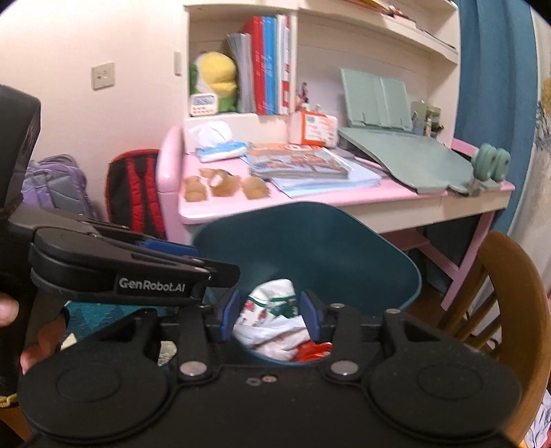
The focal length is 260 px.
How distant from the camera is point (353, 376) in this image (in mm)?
52

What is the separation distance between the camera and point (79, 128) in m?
0.659

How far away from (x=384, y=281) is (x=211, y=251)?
0.232m

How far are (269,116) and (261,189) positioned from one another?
364 millimetres

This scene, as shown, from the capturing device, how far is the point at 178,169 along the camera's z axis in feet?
1.395

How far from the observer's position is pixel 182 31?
476mm

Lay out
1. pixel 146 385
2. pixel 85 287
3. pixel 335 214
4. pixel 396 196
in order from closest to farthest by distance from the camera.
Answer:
pixel 146 385 → pixel 85 287 → pixel 335 214 → pixel 396 196

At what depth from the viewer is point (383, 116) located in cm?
79.3

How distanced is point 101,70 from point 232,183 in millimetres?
723

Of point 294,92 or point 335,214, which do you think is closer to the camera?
point 335,214

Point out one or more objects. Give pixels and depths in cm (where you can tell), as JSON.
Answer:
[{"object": "tissue pack", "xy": [220, 152], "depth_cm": 57.0}, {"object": "crumpled tissues", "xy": [272, 324]}, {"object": "teal bin", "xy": [344, 241], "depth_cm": 37.1}, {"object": "pink desk", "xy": [344, 200], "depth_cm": 41.6}]

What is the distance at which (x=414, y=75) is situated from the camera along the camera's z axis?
34.83 inches

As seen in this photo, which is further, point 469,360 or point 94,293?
point 94,293

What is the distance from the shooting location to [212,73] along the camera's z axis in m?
0.588

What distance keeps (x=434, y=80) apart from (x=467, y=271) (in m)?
0.931

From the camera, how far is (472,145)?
825 mm

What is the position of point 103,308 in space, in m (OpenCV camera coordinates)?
(-0.505, 0.225, 0.625)

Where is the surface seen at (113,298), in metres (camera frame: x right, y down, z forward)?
(-0.063, 0.026, 0.086)
